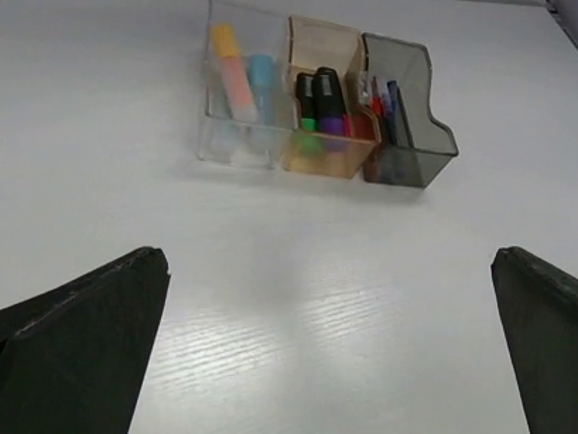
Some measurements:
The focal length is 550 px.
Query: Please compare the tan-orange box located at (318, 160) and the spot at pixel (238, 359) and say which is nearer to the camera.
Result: spot at pixel (238, 359)
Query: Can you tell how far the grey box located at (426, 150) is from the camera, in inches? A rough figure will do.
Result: 20
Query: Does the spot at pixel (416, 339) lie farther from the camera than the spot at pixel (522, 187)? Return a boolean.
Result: false
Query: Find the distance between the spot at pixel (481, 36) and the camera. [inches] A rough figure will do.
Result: 30
